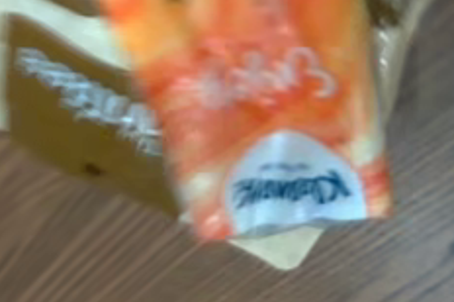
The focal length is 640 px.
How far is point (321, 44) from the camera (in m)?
0.134
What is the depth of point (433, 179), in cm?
19.6
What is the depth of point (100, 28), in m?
0.159
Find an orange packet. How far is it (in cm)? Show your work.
Position in the image: (235, 12)
Endpoints: (146, 103), (368, 55)
Span in pixels = √((368 − 146)² + (103 − 55)²) = 227 px
Physical span ≈ 5.0 cm
Distance = focal length × physical span ÷ span in pixels = 640 × 5.0 ÷ 227 = 14.1 cm
